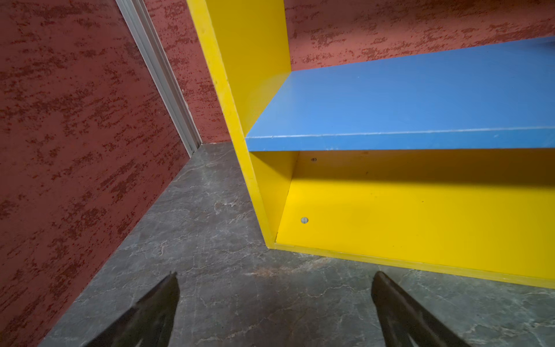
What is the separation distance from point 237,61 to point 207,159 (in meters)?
0.327

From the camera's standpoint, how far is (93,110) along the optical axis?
0.314 m

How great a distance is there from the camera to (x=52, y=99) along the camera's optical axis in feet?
0.868

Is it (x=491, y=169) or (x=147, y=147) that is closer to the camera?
(x=491, y=169)

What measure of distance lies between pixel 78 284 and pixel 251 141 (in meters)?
0.350

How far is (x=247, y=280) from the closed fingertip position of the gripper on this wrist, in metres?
0.142

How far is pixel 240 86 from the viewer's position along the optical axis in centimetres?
14.9

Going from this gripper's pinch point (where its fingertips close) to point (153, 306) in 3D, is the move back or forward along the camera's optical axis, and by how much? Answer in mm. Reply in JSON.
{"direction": "back", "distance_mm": 19}

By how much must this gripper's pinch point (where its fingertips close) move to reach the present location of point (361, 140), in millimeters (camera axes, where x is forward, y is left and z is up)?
(38, -59, 71)

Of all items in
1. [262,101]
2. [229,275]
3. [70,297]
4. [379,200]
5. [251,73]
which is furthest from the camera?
[70,297]

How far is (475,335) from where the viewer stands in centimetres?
15.3

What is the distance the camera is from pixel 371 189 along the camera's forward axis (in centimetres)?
27.0

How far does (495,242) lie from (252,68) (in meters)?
0.279

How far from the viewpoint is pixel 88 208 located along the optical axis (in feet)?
0.988

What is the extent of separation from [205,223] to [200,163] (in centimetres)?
18.0

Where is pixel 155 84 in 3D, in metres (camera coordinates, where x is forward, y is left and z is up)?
(0.437, 0.269, 0.184)

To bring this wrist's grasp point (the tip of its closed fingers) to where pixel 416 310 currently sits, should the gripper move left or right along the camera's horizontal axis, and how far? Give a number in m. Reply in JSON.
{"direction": "right", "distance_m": 0.051}

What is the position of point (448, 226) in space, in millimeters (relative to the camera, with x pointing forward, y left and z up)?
(211, -187, -55)

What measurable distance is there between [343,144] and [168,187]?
1.187 feet

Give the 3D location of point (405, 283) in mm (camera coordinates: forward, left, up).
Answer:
(188, -126, -101)

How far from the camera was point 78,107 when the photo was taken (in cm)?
29.4

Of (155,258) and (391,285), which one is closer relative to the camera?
(391,285)

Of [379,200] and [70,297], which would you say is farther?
[70,297]

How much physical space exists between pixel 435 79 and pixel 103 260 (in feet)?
1.653

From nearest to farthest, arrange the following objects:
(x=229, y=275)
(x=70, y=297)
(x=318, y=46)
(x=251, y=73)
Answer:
(x=251, y=73) < (x=229, y=275) < (x=70, y=297) < (x=318, y=46)

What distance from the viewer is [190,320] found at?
0.645 feet

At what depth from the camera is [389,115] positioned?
0.142 meters
